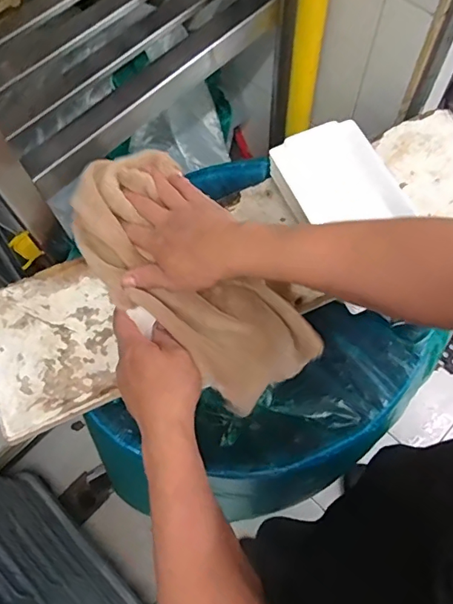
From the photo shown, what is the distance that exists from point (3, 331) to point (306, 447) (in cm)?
41.0

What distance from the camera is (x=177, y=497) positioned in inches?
15.39

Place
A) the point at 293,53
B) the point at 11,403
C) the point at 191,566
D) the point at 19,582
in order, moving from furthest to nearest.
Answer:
the point at 19,582 > the point at 293,53 > the point at 11,403 > the point at 191,566

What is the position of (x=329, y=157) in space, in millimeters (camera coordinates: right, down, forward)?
(131, -185, 606)

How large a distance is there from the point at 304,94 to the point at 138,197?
41.8 centimetres

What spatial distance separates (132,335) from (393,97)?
58.9cm

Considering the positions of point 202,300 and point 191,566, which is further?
point 202,300

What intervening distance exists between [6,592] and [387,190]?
33.26 inches

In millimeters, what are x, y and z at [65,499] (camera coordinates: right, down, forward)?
(-451, 552, 1331)

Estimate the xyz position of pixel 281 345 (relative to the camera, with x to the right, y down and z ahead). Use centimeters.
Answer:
(6.1, 4.9, 52.8)

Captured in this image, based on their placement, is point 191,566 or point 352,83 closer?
point 191,566

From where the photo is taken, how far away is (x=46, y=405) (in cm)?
57.2

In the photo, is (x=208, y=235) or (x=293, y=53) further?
(x=293, y=53)

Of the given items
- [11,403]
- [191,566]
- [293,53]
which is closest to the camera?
[191,566]

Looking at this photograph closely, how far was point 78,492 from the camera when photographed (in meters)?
1.34

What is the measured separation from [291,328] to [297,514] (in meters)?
0.57

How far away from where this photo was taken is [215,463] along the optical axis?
0.62 metres

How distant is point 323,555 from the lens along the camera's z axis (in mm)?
871

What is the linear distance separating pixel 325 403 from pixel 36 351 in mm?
369

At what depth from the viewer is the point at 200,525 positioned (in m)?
0.38

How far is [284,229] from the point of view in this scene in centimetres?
44.5

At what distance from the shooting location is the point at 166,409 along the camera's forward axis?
1.395ft

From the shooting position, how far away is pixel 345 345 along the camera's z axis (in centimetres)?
60.9
